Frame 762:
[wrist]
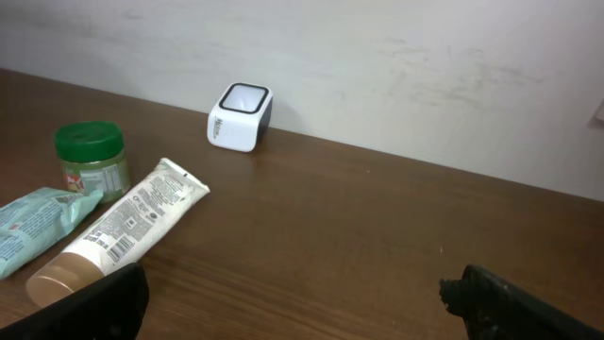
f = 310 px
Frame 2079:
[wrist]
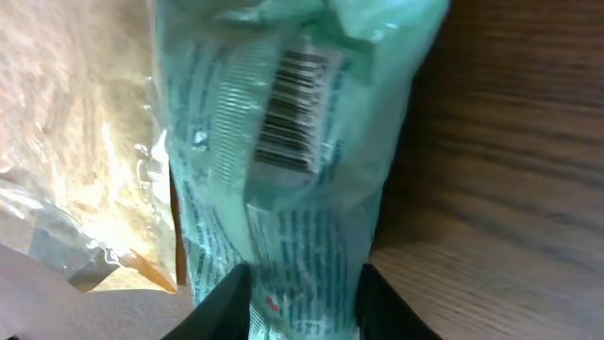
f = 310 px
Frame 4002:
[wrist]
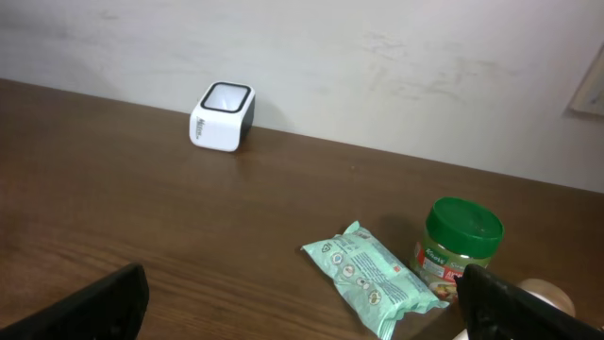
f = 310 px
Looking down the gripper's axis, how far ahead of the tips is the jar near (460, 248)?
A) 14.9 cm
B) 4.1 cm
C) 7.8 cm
A)
